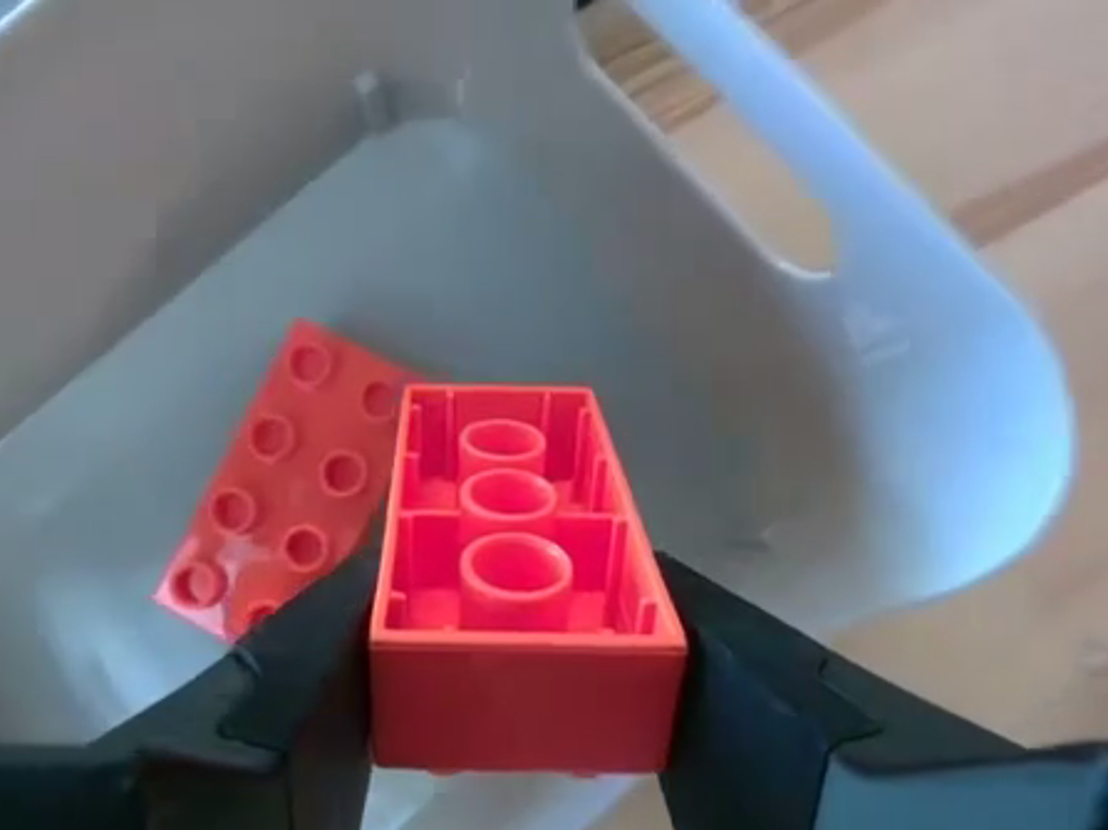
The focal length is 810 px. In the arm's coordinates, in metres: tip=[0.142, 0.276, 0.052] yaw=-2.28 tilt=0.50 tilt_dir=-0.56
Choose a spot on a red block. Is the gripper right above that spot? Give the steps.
Red block: at (521, 583)
Spot straight below the gripper: (514, 593)
Gap right in the image ≈ 0.002 m
Gap up in the image ≈ 0.001 m
Image right, in the arm's axes = (cos(yaw), sin(yaw)) = (cos(-2.28), sin(-2.28)) = (-0.651, -0.759)
Image up, in the arm's axes = (-sin(yaw), cos(yaw)) = (0.759, -0.651)
Move = gap right · image right + gap up · image up = 0.002 · (-0.651, -0.759) + 0.001 · (0.759, -0.651) = (-0.001, -0.002) m
New position = tip + move = (0.142, 0.276) + (-0.001, -0.002) = (0.141, 0.274) m
Length of the move = √((-0.001)² + (-0.002)²) = 0.002 m
Lined up (within 0.02 m)? 0.002 < 0.02, so yes
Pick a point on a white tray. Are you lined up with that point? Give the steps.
White tray: at (881, 325)
Spot straight below the gripper: (514, 593)
Gap right in the image ≈ 0.054 m
Gap up in the image ≈ 0.038 m
Image right, in the arm's axes = (cos(yaw), sin(yaw)) = (cos(-2.28), sin(-2.28)) = (-0.651, -0.759)
Image up, in the arm's axes = (-sin(yaw), cos(yaw)) = (0.759, -0.651)
Move = gap right · image right + gap up · image up = 0.054 · (-0.651, -0.759) + 0.038 · (0.759, -0.651) = (-0.006, -0.066) m
New position = tip + move = (0.142, 0.276) + (-0.006, -0.066) = (0.136, 0.210) m
Length of the move = √((-0.006)² + (-0.066)²) = 0.066 m
Lined up (within 0.02 m)? 0.066 ≥ 0.02, so no
